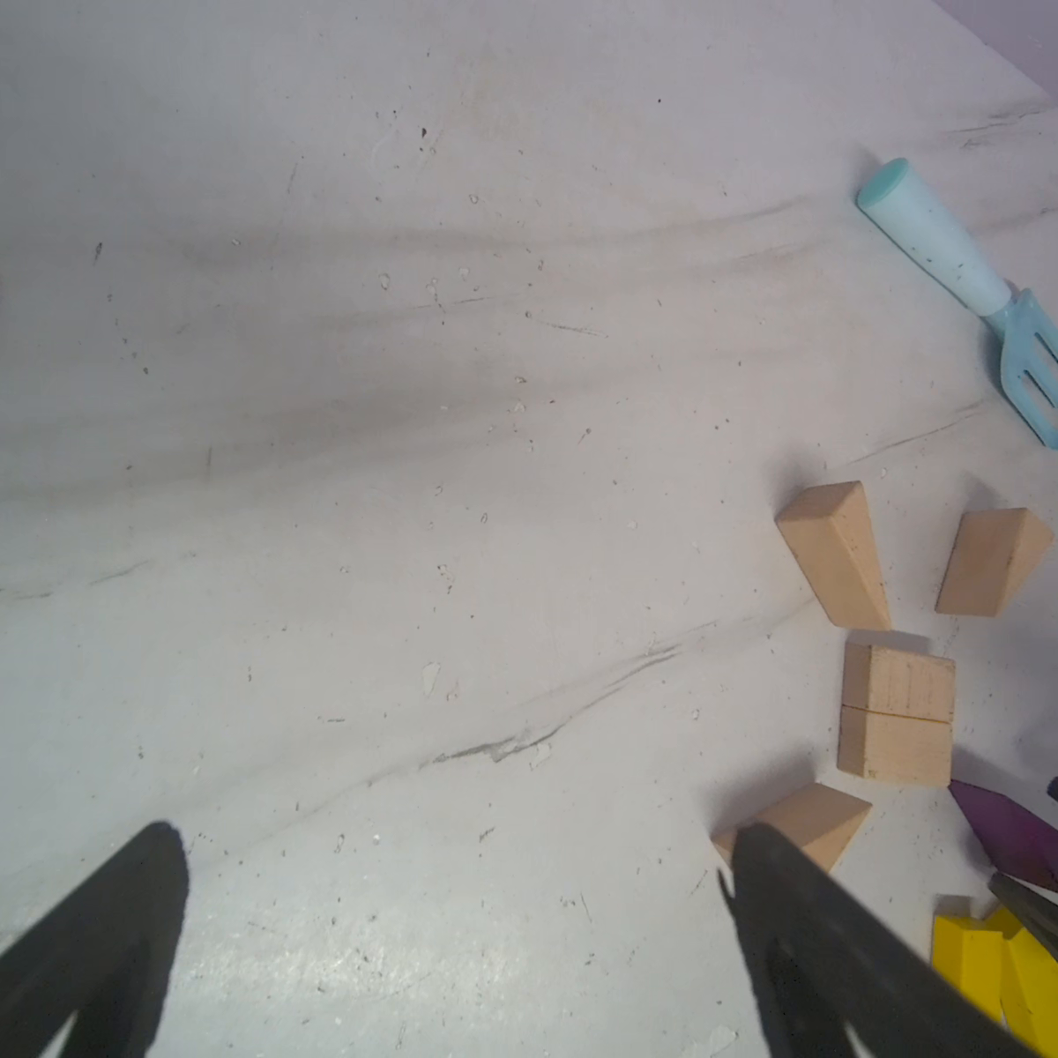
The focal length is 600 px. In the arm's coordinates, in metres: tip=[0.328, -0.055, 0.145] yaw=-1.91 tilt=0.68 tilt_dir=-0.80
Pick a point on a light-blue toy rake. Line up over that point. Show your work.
Light-blue toy rake: at (899, 204)
Spot straight below the gripper: (346, 716)
Offset right in the image: about 0.273 m
Offset up in the image: about 0.228 m
Image right, in the arm's axes = (cos(yaw), sin(yaw)) = (cos(-1.91), sin(-1.91)) = (-0.333, -0.943)
Image up, in the arm's axes = (-sin(yaw), cos(yaw)) = (0.943, -0.333)
Move = offset right * image right + offset up * image up = 0.273 * (-0.333, -0.943) + 0.228 * (0.943, -0.333) = (0.124, -0.333) m
New position = tip + move = (0.328, -0.055) + (0.124, -0.333) = (0.452, -0.388) m
Length of the move = sqrt(0.124^2 + (-0.333)^2) = 0.355 m
Already lined up (within 0.02 m)? 0.355 >= 0.02, so no
